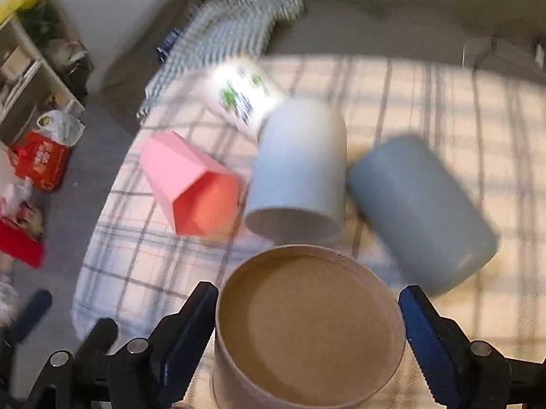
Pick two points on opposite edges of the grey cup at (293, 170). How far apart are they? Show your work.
Physical span ≈ 6.4 cm
Edges: (253, 170), (345, 172)
Span in the image = √((345 - 253)² + (172 - 170)²) = 92 px
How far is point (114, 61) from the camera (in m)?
0.589
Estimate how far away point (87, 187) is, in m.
1.034
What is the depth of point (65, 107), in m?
1.197
